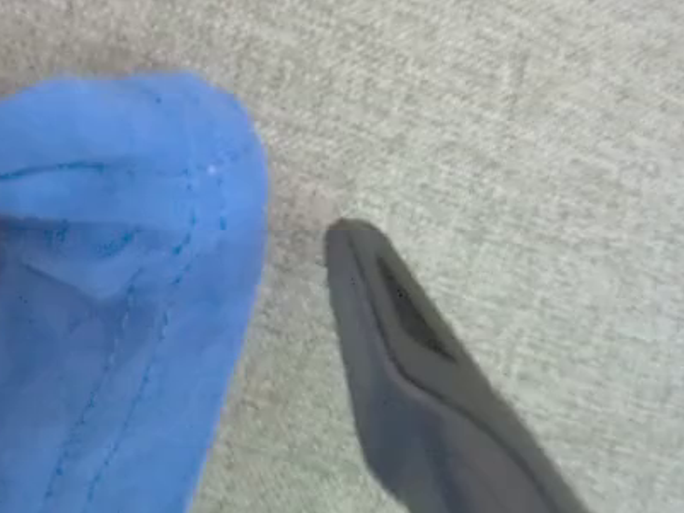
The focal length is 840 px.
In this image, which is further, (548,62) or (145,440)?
(548,62)

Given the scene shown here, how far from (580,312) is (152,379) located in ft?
0.217

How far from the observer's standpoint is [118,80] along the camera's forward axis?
0.092 metres

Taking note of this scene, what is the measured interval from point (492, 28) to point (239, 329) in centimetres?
5.5

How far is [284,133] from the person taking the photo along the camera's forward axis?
0.357ft

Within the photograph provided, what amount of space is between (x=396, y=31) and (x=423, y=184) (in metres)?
0.021

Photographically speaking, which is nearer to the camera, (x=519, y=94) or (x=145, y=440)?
(x=145, y=440)

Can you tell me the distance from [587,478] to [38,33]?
101mm

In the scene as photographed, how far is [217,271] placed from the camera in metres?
0.096

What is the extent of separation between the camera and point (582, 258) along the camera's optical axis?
0.133 meters

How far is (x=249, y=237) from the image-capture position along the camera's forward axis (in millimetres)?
97

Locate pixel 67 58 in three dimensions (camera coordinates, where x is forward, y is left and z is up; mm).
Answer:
(95, 32, 23)

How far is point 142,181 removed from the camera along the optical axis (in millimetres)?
89

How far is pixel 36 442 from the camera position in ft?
0.308

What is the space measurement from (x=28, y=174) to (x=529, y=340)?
7.6 cm

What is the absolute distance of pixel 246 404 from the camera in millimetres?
112

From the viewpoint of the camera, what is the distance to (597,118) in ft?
0.429

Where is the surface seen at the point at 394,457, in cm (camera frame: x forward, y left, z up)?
(9.0, -0.5, -2.0)

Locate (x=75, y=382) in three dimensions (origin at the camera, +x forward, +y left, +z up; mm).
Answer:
(94, 30, -15)

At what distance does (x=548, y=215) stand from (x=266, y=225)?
0.139 feet
